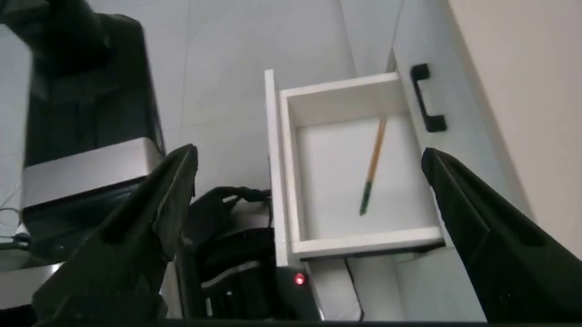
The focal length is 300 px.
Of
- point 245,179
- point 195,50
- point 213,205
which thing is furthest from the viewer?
point 195,50

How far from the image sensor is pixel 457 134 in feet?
1.000

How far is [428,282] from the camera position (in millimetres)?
489

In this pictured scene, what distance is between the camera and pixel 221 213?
83.0 centimetres

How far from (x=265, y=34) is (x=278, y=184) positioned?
3.486ft

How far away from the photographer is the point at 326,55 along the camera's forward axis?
1242 millimetres

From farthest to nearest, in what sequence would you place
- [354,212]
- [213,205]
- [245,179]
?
[245,179]
[213,205]
[354,212]

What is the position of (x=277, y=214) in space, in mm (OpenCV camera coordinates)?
(-21, 90, 496)

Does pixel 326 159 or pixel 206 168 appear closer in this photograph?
pixel 326 159

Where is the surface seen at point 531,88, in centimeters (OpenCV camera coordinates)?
(20.2, -6.0, 24.9)

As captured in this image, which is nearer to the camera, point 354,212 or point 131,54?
point 131,54

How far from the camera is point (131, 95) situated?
14.14 inches

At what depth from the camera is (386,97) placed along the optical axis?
623 mm

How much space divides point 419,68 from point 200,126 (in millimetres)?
1042

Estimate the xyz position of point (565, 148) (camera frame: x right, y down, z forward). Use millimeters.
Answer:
(210, -9, 227)

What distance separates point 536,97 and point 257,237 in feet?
2.333

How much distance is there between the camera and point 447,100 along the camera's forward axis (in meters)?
0.321

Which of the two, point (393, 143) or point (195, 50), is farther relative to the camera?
point (195, 50)

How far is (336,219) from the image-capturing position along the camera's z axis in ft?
2.079

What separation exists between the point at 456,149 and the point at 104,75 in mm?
422

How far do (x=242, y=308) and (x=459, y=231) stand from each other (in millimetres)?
808

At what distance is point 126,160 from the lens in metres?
0.319

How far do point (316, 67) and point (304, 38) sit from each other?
171mm
